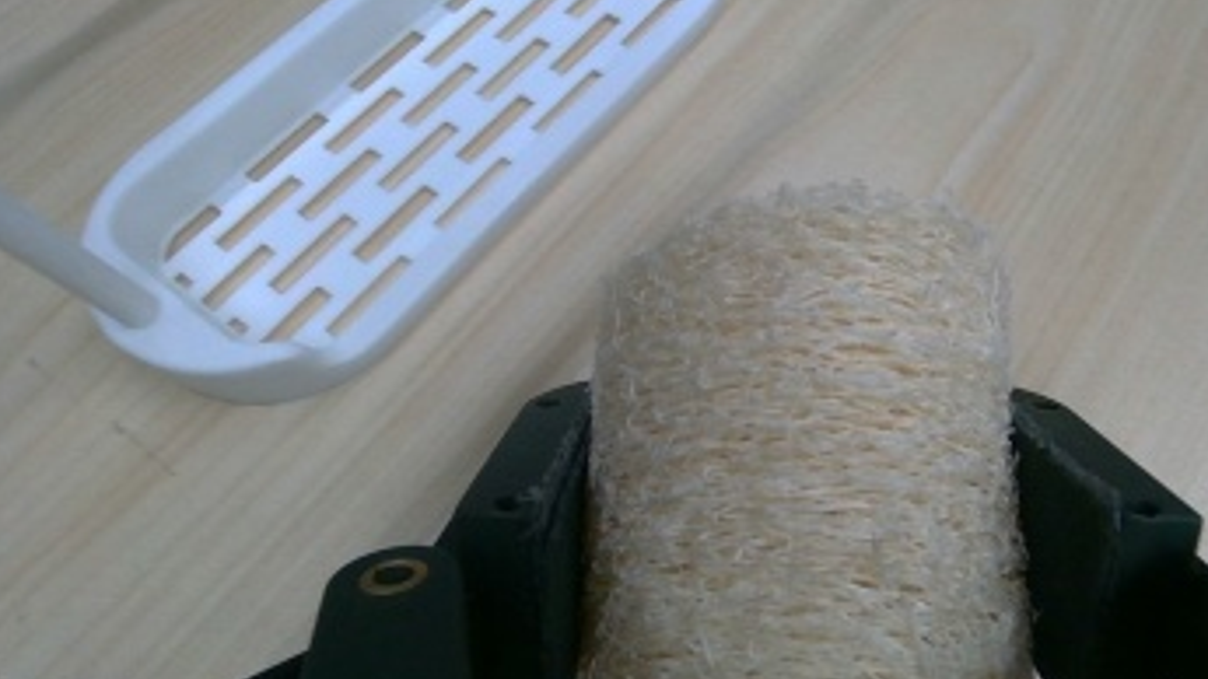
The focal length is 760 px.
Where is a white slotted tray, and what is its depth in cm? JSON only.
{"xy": [302, 211], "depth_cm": 16.7}
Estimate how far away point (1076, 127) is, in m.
0.175
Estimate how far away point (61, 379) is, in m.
0.155
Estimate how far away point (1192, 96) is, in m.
0.178
